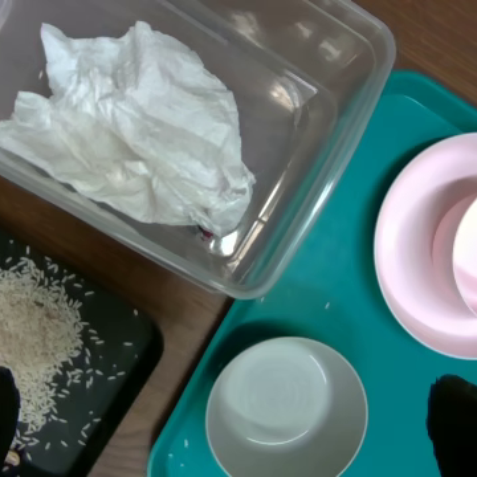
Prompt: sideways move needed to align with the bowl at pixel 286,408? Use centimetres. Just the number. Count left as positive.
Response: -5.2

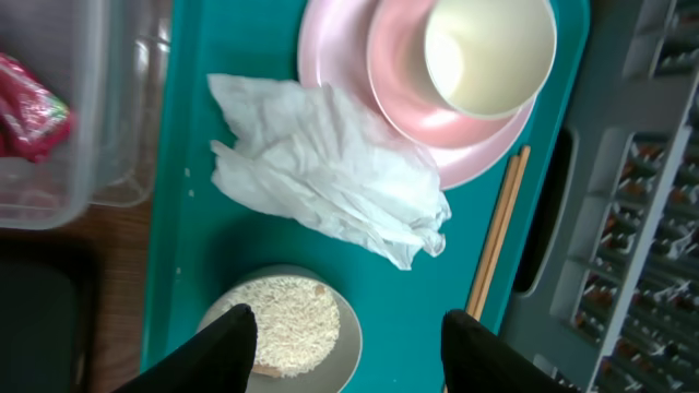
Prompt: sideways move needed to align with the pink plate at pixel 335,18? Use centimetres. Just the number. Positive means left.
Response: +1.0

